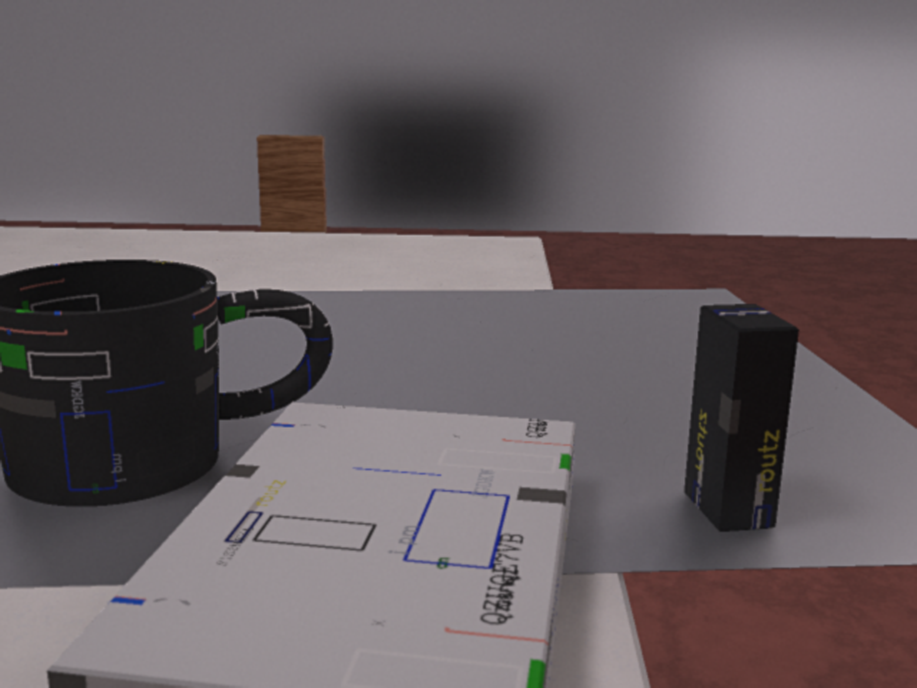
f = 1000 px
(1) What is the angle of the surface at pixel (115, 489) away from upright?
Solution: 4°
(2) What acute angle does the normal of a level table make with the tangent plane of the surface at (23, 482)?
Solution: 4°
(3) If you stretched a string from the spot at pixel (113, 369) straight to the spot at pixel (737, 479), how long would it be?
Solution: 0.192m
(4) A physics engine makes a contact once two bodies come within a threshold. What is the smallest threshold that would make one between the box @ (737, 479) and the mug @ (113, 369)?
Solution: 0.130m
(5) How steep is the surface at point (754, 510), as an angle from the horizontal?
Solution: 90°
